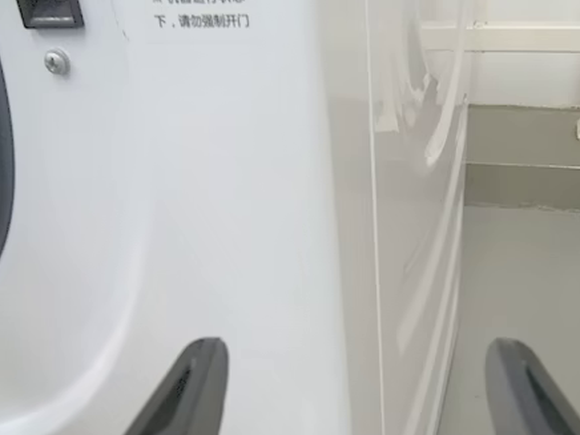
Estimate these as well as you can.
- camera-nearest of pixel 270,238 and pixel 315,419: Pixel 270,238
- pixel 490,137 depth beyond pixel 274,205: 0.795 meters
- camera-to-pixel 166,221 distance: 0.217 meters
